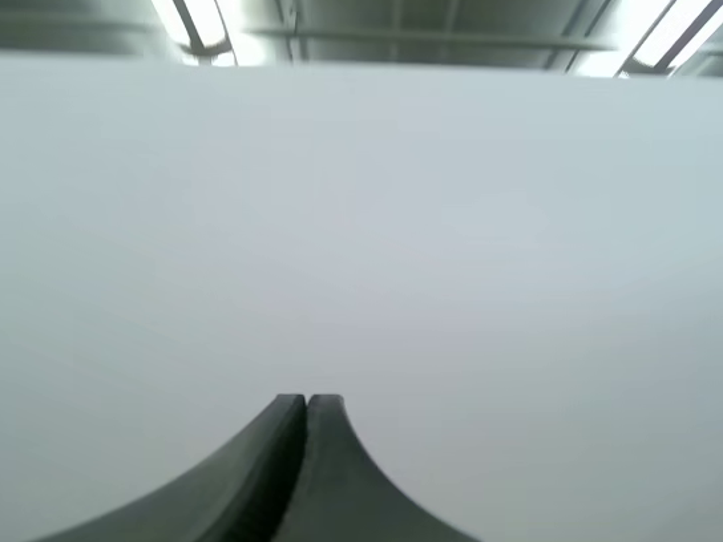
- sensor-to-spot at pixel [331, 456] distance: 3.5 inches
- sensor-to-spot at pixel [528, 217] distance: 22.4 inches
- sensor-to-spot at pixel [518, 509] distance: 19.4 inches
